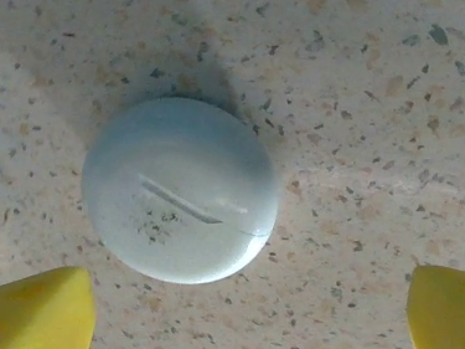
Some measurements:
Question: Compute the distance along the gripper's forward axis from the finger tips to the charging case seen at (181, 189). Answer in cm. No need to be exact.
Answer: Something like 2 cm.

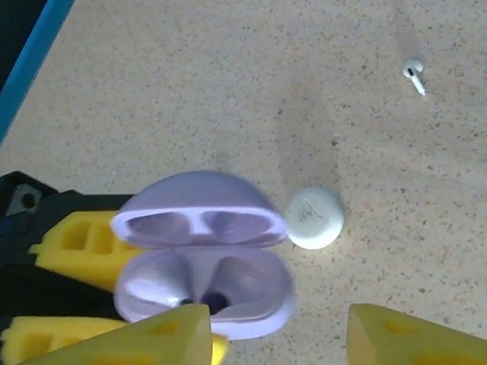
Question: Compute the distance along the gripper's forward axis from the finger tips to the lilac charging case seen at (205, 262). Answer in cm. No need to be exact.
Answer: Something like 3 cm.

